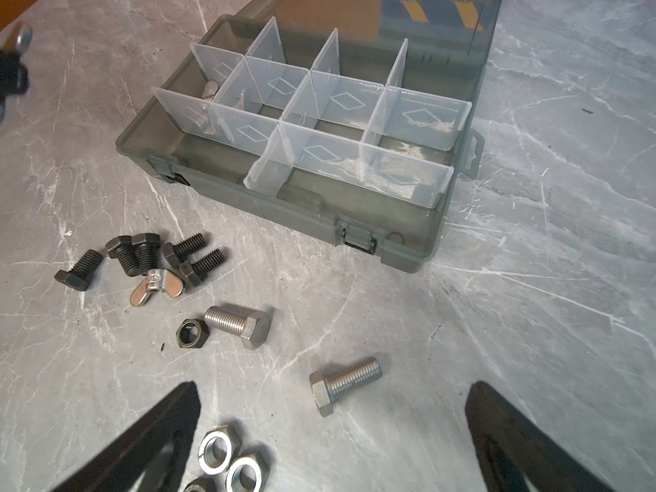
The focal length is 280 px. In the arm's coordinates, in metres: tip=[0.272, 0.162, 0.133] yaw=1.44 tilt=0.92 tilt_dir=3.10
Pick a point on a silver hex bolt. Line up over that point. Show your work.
Silver hex bolt: pixel (356, 374)
Where the gripper would land: (346, 387)
Error right in the picture: about 0.007 m
Error up in the picture: about 0.008 m
Picture right, in the arm's axes = (cos(yaw), sin(yaw)) = (cos(1.44), sin(1.44)) = (0.130, 0.991)
Picture up, in the arm's axes = (-sin(yaw), cos(yaw)) = (-0.991, 0.130)
Move = error right * picture right + error up * picture up = 0.007 * (0.130, 0.991) + 0.008 * (-0.991, 0.130) = (-0.007, 0.008) m
Goal = tip + move = (0.272, 0.162) + (-0.007, 0.008) = (0.265, 0.170) m
Distance to move = sqrt((-0.007)^2 + 0.008^2) = 0.011 m
Lined up already (within 0.02 m)? 0.011 < 0.02, so yes
